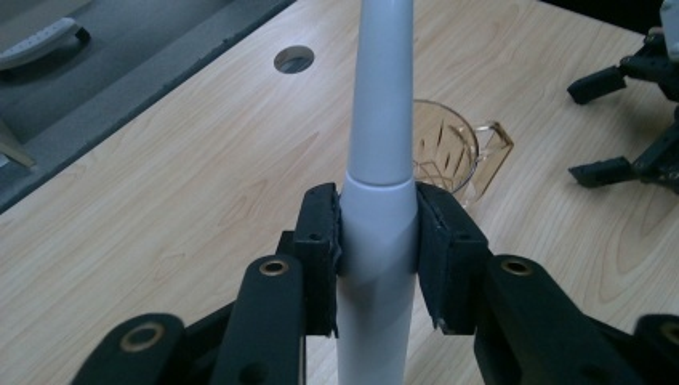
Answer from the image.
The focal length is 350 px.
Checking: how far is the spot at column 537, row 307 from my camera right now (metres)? 0.059 metres
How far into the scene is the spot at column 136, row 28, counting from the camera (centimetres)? 155.7 centimetres
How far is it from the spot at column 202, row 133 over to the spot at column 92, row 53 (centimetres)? 156.5 centimetres
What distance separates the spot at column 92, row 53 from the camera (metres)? 1.506 metres
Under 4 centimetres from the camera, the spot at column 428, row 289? nope
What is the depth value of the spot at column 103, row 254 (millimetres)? 317 millimetres
